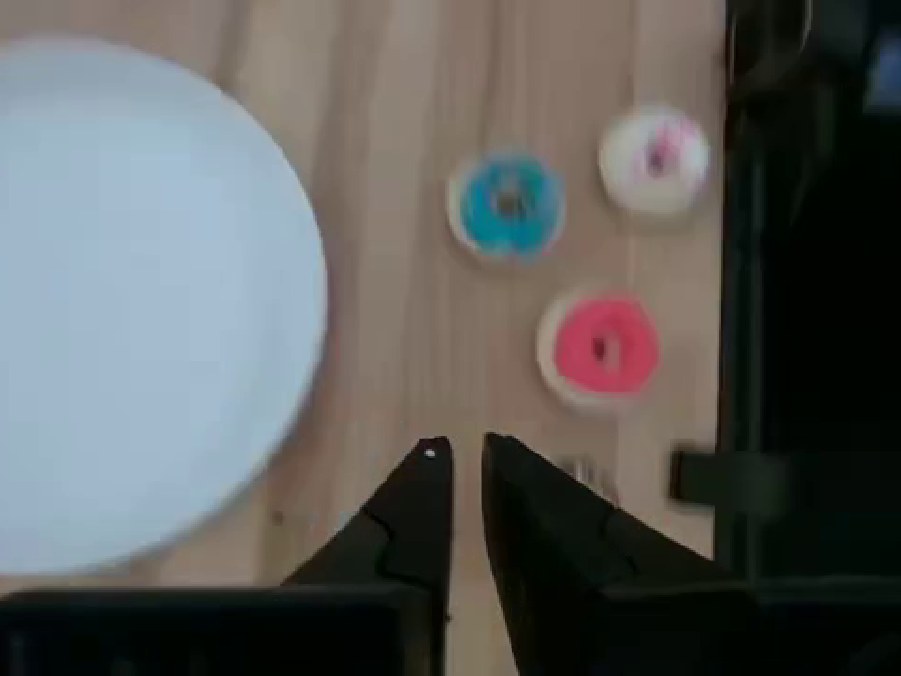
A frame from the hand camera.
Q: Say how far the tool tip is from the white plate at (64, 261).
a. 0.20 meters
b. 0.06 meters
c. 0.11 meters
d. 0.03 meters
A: a.
